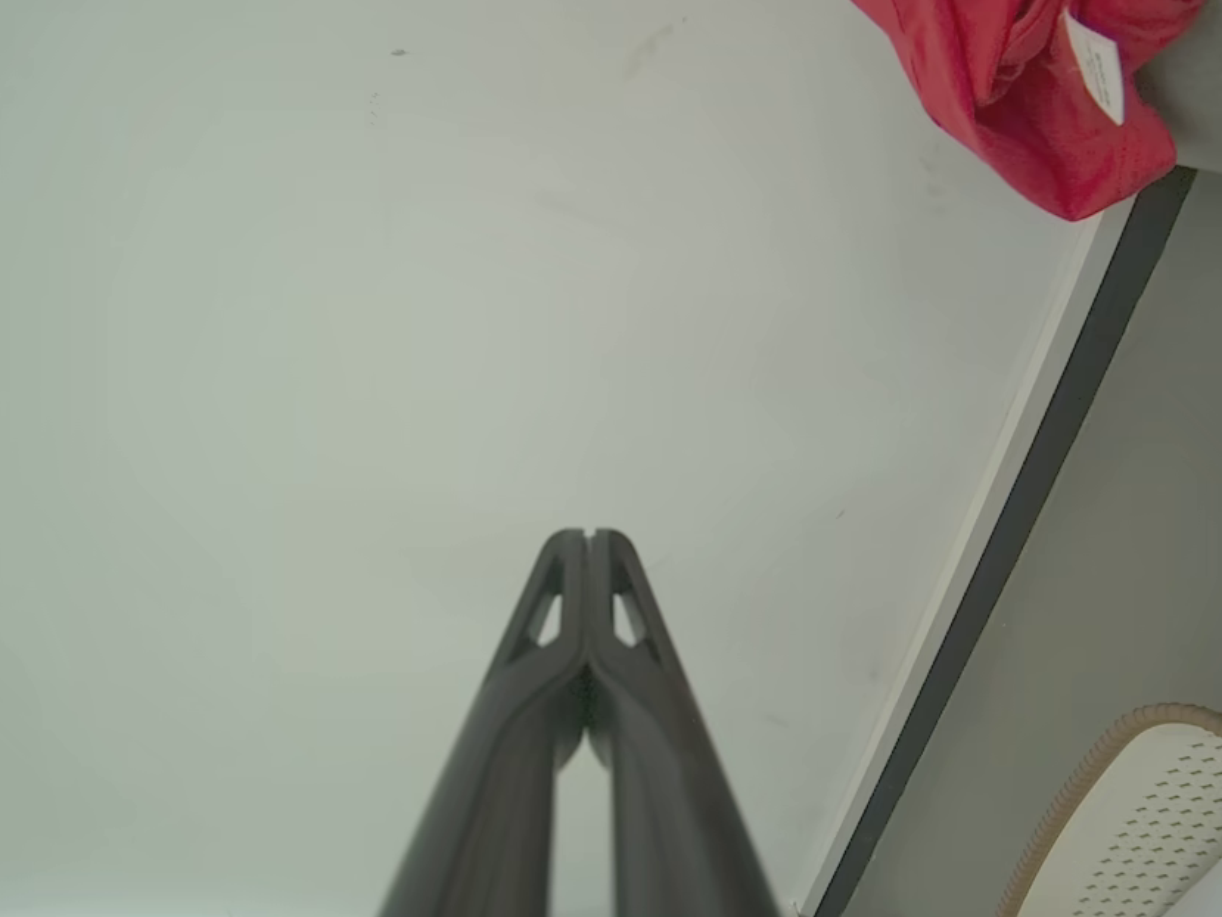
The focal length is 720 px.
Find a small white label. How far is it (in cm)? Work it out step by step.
Location: (1094, 52)
Edge pixels: (1087, 26), (1121, 124)
Size in the image = √((1121 − 1087)² + (124 − 26)²) = 104 px
Real size ≈ 3.0 cm
Depth = focal length × real size ÷ size in the image = 720 × 3.0 ÷ 104 = 20.8 cm
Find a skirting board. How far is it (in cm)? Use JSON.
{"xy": [1121, 239], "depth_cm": 54.8}
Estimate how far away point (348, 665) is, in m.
0.735
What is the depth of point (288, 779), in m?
0.815
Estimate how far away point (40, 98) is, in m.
0.475
